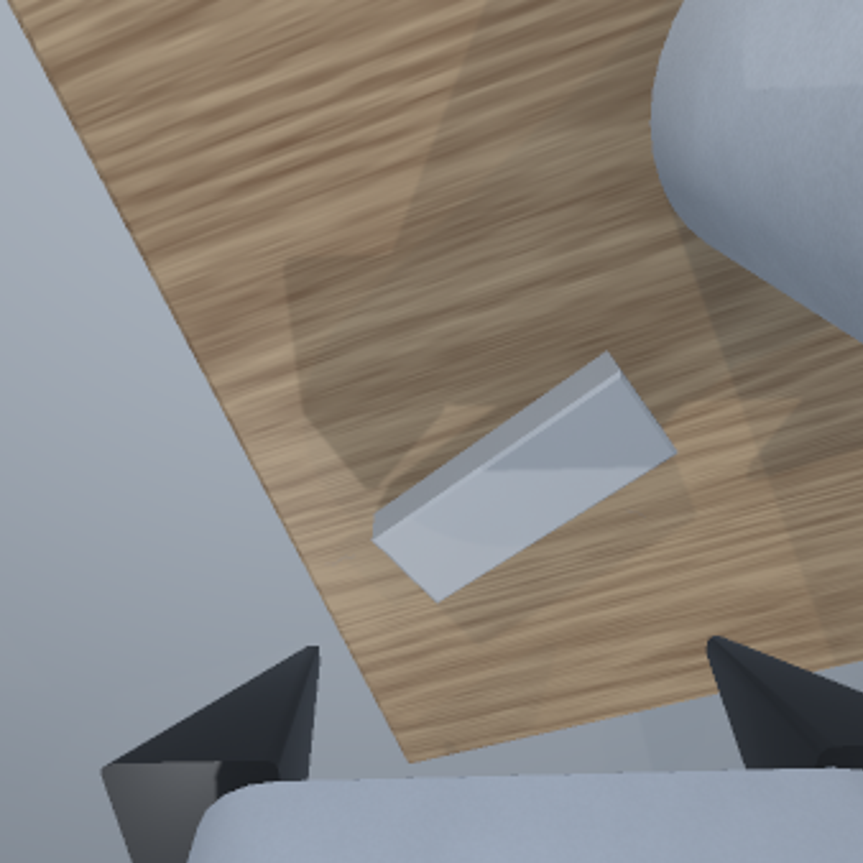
(1) Is the tool tip left of point (x=583, y=573)? Reply YES or NO.
Solution: YES.
(2) Tell the distance of the fingers tips to the block. [m] Number only.
Solution: 0.040
(3) Hey, is point (x=397, y=626) within 0.02 metres of your fingertips right now? Reply YES or NO.
Solution: NO.
(4) how far to point (x=767, y=593) from the fingertips
[m] Number only.
Solution: 0.091
(5) Given the gripper's current pointing direction, how far ahead of the fingertips is point (x=583, y=573) in m? Number only.
Solution: 0.038
